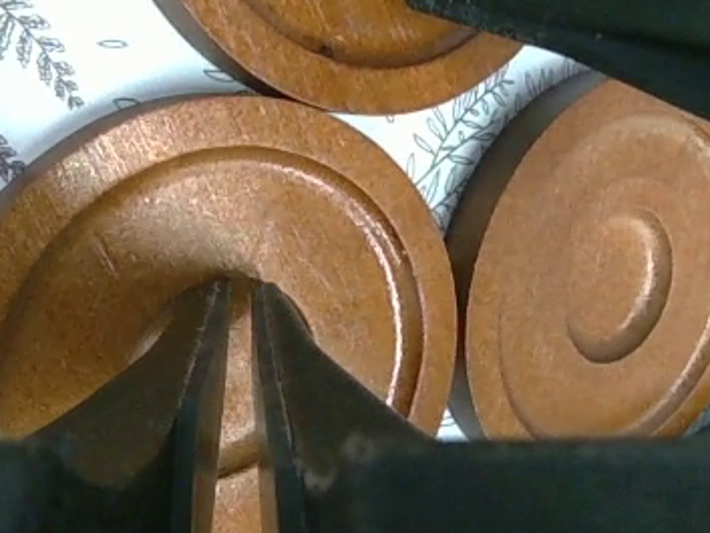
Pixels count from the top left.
camera range to the spot at 636,3: 12.9 cm
the spot at 405,9 depth (from camera): 15.4 cm
the spot at 702,67 depth value: 13.1 cm
dist the spot at 636,3 to the spot at 248,222: 7.6 cm
measured depth of the spot at 531,292: 19.2 cm
camera range to the spot at 248,222: 14.6 cm
